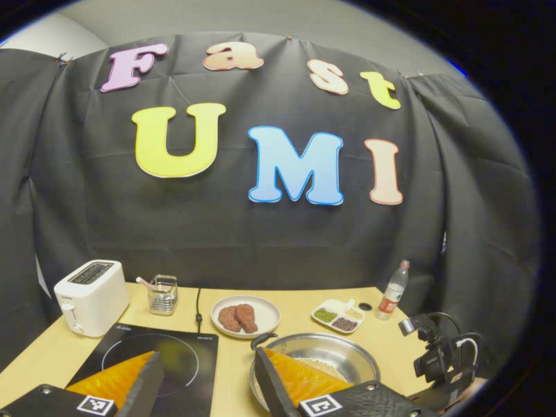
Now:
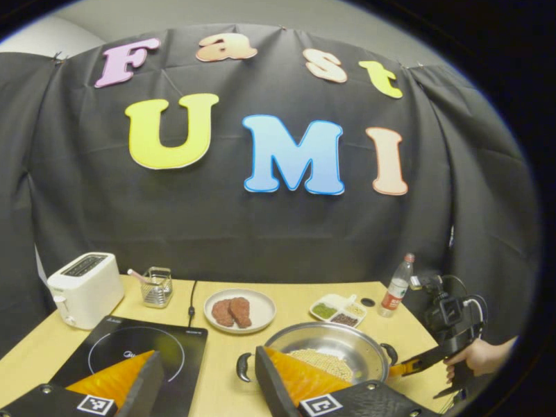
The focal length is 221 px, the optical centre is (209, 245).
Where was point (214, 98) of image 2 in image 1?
[222, 108]
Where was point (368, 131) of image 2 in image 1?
[367, 143]
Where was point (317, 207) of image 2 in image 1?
[317, 216]
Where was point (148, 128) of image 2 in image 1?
[154, 135]
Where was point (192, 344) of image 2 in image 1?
[201, 349]
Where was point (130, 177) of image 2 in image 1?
[135, 184]
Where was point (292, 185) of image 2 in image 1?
[294, 196]
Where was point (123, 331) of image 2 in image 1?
[134, 338]
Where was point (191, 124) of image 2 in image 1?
[198, 134]
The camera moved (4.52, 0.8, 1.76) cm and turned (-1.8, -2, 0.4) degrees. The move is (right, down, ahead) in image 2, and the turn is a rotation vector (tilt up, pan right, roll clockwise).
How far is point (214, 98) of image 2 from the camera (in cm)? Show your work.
Match in image 1: (222, 108)
Lens distortion: too large to triangulate
Estimated depth: about 63.2 cm
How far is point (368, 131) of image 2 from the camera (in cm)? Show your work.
Match in image 1: (367, 143)
Lens distortion: too large to triangulate
Estimated depth: about 59.7 cm
